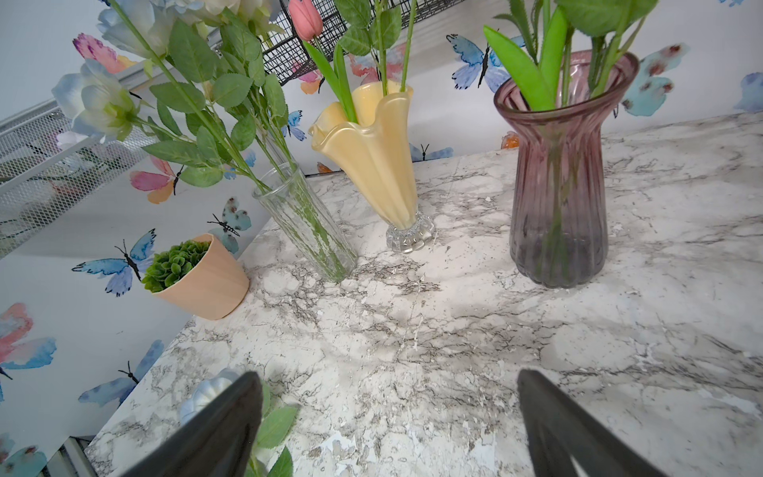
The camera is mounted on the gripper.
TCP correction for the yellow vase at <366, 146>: Left 22 millimeters and up 36 millimeters.
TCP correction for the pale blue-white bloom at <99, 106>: Left 330 millimeters and up 76 millimeters.
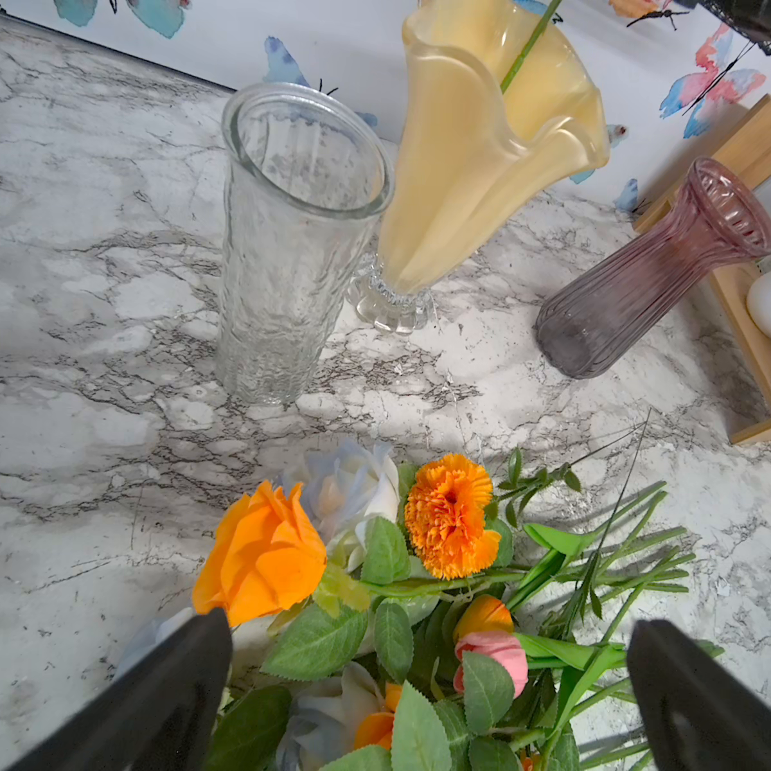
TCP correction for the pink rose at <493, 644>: Right 38 millimeters and down 147 millimeters.
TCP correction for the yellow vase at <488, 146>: Right 33 millimeters and up 94 millimeters.
